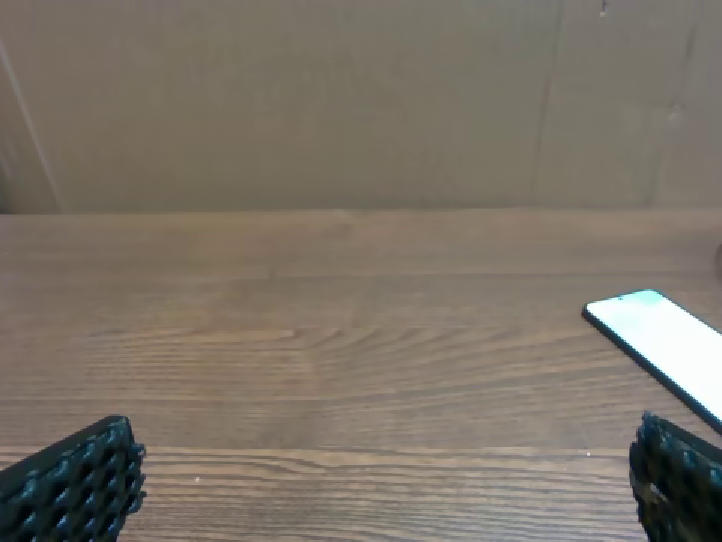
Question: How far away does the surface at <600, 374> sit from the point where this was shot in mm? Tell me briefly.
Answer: Roughly 347 millimeters from the viewpoint.

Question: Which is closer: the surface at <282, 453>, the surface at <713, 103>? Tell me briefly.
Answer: The surface at <282, 453>, by the look of it.

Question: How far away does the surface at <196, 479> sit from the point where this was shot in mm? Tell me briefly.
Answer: It's 289 millimeters away.

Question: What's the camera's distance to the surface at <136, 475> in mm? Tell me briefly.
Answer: 97 millimeters or so.

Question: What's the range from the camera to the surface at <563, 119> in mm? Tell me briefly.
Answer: Looks like 563 millimeters.

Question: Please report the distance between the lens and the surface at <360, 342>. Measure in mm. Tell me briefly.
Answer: 393 millimeters.

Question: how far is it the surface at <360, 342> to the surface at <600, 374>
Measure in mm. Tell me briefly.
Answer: I get 181 millimeters.

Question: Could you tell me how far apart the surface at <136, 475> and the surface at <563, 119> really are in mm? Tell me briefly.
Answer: They're about 586 millimeters apart.

